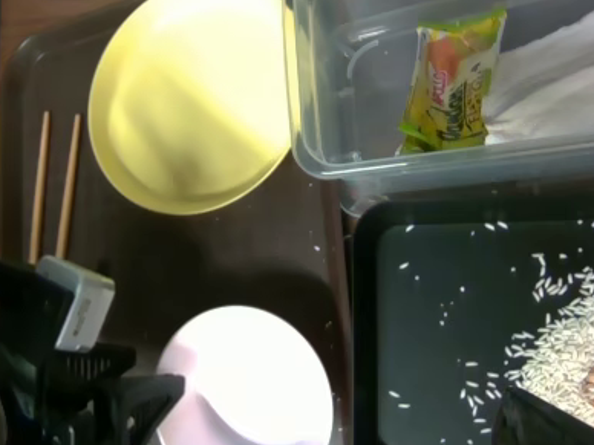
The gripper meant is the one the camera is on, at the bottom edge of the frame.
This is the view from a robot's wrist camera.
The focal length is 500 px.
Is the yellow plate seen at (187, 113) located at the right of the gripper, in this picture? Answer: no
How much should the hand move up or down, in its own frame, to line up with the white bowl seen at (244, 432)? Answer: Move the gripper 19.0 cm down.
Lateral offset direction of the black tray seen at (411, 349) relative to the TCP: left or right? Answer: For the black tray seen at (411, 349), it's right.
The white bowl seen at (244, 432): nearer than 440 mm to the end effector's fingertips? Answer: yes
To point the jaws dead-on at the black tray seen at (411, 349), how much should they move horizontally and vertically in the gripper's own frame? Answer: The gripper should go 10.6 cm right and 11.9 cm down.
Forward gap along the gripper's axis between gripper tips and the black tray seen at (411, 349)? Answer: Still 19.0 cm.
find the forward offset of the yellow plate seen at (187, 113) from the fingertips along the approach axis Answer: Close to 32.7 cm.
